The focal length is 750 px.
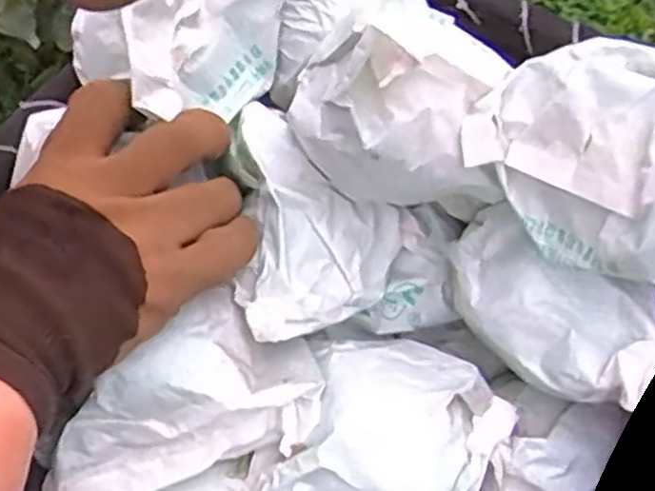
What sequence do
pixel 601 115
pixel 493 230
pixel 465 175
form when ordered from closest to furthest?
pixel 601 115, pixel 465 175, pixel 493 230

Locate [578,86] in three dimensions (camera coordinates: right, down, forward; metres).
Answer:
(0.100, -0.063, 0.295)

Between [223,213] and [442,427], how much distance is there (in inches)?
5.21

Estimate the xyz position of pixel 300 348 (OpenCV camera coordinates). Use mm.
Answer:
(-13, 49, 358)

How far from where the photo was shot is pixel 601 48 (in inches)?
11.68

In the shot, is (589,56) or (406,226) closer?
(589,56)

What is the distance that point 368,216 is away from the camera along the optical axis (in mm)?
369

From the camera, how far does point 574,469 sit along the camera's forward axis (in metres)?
0.341

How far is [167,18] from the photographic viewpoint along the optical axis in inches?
14.11

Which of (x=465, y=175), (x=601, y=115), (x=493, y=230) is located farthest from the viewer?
(x=493, y=230)

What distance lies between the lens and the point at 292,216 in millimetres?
352

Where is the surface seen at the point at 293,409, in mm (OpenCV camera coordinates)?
(-15, 73, 336)

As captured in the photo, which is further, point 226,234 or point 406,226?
point 406,226

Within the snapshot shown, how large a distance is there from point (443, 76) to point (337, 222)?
89 mm

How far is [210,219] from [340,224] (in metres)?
0.067

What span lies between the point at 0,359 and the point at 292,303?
0.122m

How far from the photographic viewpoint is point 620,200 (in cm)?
27.7

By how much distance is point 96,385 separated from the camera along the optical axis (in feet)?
1.070

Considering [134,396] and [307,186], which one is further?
[307,186]

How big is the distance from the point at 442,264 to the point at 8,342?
0.697ft

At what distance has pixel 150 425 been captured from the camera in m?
0.331

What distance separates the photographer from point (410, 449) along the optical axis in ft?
1.040

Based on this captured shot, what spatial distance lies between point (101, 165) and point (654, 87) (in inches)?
8.77
